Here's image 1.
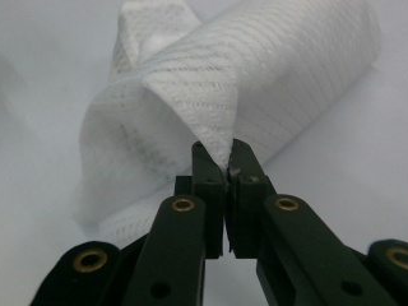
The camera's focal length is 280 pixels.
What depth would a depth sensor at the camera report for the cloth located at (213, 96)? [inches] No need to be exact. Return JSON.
{"value_in": 4}
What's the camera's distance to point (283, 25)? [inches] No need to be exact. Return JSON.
{"value_in": 6}
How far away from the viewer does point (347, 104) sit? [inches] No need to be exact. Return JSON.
{"value_in": 7}
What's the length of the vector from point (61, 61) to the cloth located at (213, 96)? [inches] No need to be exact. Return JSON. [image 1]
{"value_in": 8}
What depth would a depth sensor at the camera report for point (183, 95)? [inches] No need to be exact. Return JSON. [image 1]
{"value_in": 4}
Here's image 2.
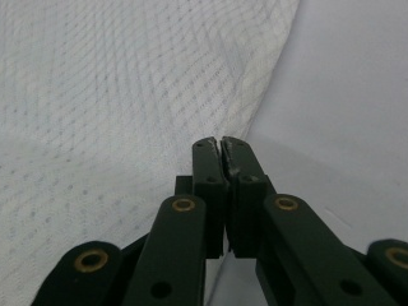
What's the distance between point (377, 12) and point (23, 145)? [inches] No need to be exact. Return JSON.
{"value_in": 8}
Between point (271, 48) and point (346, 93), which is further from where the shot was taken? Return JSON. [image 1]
{"value": "point (346, 93)"}
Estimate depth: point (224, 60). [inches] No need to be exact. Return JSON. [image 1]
{"value_in": 4}
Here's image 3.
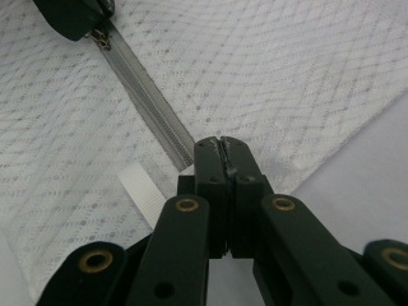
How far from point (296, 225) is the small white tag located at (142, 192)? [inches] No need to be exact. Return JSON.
{"value_in": 2}
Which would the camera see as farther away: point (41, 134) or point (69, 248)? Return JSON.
{"value": "point (41, 134)"}
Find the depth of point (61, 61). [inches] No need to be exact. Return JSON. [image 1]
{"value_in": 10}
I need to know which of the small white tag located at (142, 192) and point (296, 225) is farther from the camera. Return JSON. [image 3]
{"value": "small white tag located at (142, 192)"}
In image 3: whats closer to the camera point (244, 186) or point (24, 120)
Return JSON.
{"value": "point (244, 186)"}
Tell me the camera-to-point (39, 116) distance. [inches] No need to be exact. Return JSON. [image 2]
{"value_in": 6}
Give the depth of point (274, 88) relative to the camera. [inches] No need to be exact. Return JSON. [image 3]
{"value_in": 5}
